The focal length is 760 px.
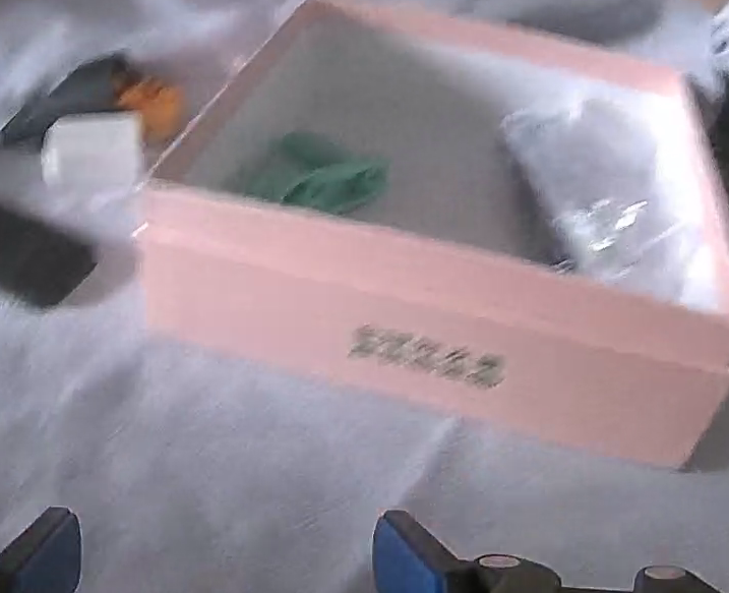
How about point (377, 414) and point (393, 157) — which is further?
point (393, 157)

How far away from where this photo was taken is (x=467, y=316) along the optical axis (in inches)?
9.08

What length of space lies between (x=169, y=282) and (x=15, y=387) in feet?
0.222

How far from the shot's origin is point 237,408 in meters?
0.252

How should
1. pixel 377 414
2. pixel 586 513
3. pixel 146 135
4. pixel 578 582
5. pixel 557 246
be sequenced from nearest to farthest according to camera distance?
pixel 578 582 < pixel 586 513 < pixel 377 414 < pixel 557 246 < pixel 146 135

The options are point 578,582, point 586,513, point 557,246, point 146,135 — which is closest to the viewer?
point 578,582

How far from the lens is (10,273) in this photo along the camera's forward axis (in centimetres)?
28.5

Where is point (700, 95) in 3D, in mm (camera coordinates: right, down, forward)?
(174, -103, 351)

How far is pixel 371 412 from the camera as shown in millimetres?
256

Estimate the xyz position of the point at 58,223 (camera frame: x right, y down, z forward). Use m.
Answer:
(-0.135, -0.034, 0.316)

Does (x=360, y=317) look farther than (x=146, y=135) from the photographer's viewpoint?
No

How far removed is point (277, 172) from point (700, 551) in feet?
0.781

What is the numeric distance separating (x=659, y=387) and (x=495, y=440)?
59mm

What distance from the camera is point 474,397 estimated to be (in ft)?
0.817

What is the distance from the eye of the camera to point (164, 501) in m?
0.219

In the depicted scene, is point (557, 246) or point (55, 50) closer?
point (557, 246)

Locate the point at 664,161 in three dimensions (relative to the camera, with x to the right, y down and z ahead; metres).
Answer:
(0.153, -0.068, 0.357)

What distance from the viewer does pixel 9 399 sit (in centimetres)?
24.2

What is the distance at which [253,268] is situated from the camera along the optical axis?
0.239m

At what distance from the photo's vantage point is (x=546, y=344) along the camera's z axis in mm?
228

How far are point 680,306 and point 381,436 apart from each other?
0.106 meters

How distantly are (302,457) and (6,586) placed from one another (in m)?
0.159

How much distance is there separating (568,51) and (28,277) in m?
0.276
